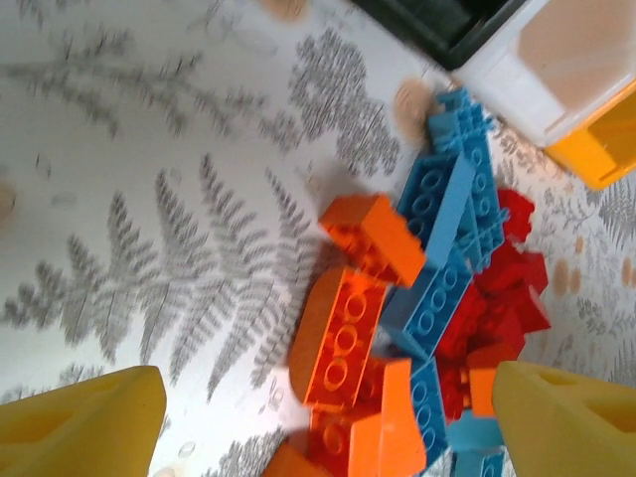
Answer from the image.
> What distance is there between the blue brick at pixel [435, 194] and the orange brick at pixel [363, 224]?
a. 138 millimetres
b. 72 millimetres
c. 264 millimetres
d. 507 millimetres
b. 72 millimetres
